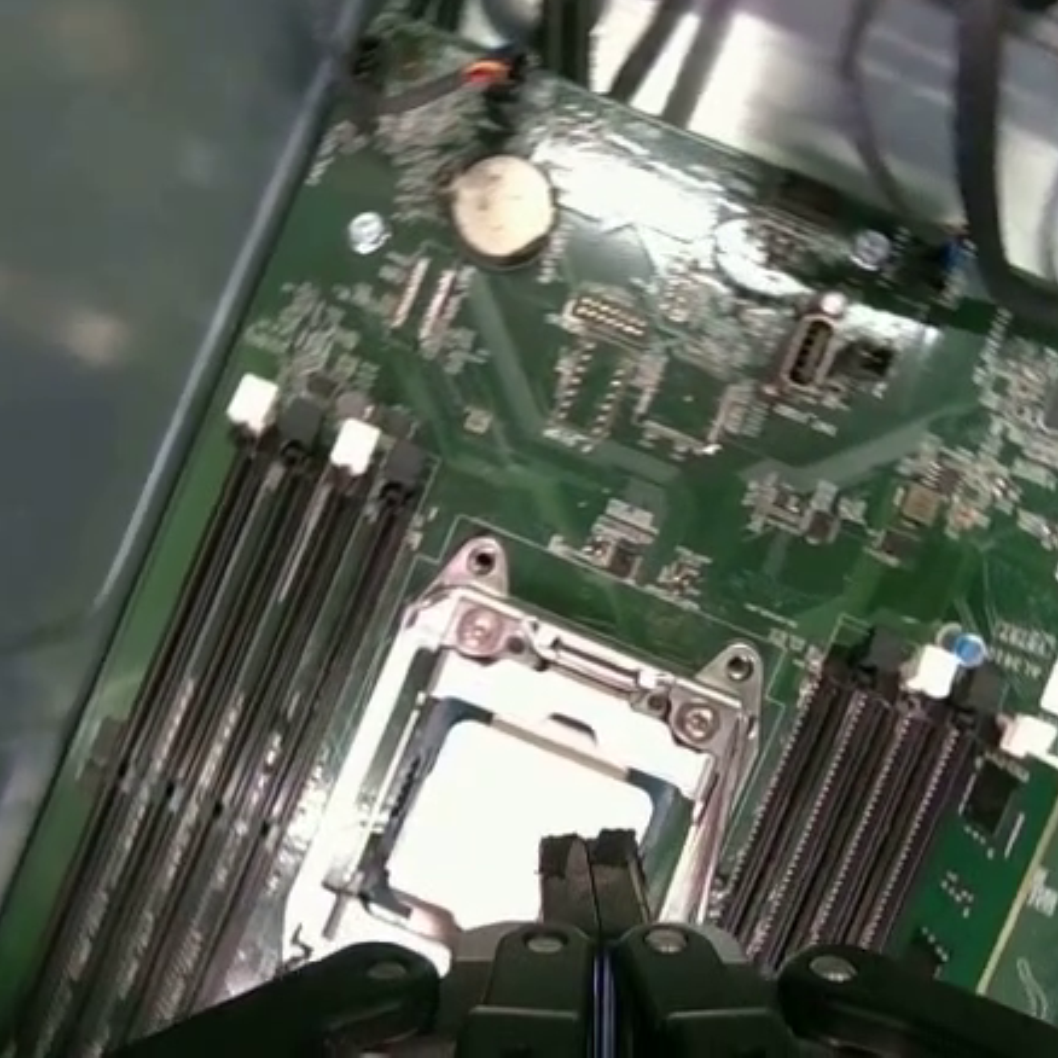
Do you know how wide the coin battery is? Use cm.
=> 2.0cm
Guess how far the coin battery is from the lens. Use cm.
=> 18.7cm
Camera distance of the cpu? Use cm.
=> 18.5cm
